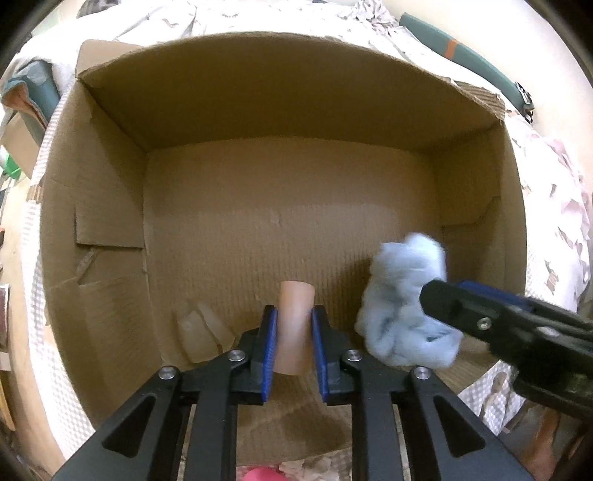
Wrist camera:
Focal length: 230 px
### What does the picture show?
A black gripper with blue-lined fingers holds a peach-coloured cylinder over an open cardboard box, with a fluffy pale blue bundle beside it.

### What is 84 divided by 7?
It's 12.

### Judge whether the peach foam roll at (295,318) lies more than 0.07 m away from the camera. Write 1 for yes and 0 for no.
1

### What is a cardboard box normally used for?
It is used for storing or shipping things.

